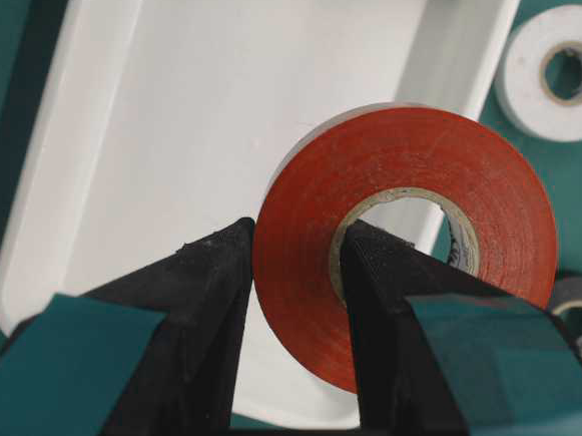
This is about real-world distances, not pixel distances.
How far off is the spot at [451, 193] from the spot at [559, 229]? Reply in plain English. Around 28.0 cm, point to point.
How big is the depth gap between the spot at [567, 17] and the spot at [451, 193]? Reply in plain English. The spot at [567, 17] is 21.3 cm farther back.
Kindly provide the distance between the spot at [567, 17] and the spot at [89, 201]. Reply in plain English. Straight line: 29.8 cm.
